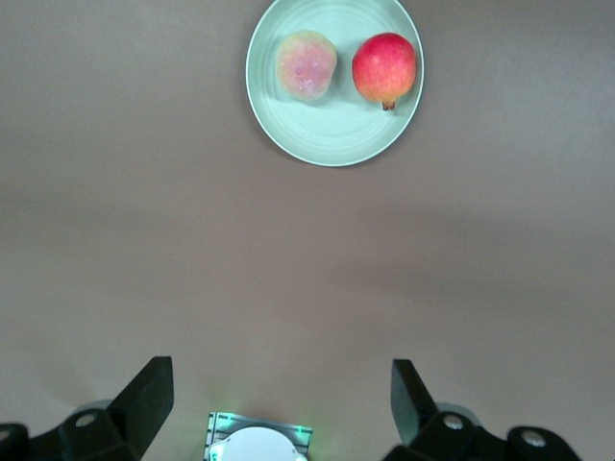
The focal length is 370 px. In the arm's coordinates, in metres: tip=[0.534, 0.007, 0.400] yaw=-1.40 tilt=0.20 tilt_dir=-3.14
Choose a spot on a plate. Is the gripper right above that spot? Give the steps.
Plate: pixel (340, 129)
Spot straight below the gripper: (308, 190)
Error right in the image: about 0.046 m
Error up in the image: about 0.085 m
Image right, in the arm's axes = (cos(yaw), sin(yaw)) = (cos(-1.40), sin(-1.40)) = (0.170, -0.985)
Image up, in the arm's axes = (-sin(yaw), cos(yaw)) = (0.985, 0.170)
Move = error right * image right + error up * image up = 0.046 * (0.170, -0.985) + 0.085 * (0.985, 0.170) = (0.092, -0.031) m
Target = tip + move = (0.534, 0.007) + (0.092, -0.031) = (0.626, -0.024) m
Distance to move = sqrt(0.092^2 + (-0.031)^2) = 0.097 m
Lined up (within 0.02 m)? 0.097 >= 0.02, so no
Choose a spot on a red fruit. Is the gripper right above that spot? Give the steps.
Red fruit: pixel (382, 61)
Spot straight below the gripper: (308, 190)
Error right in the image: about 0.089 m
Error up in the image: about 0.161 m
Image right, in the arm's axes = (cos(yaw), sin(yaw)) = (cos(-1.40), sin(-1.40)) = (0.170, -0.985)
Image up, in the arm's axes = (-sin(yaw), cos(yaw)) = (0.985, 0.170)
Move = error right * image right + error up * image up = 0.089 * (0.170, -0.985) + 0.161 * (0.985, 0.170) = (0.174, -0.060) m
Target = tip + move = (0.534, 0.007) + (0.174, -0.060) = (0.708, -0.053) m
Distance to move = sqrt(0.174^2 + (-0.060)^2) = 0.184 m
Lined up (within 0.02 m)? 0.184 >= 0.02, so no
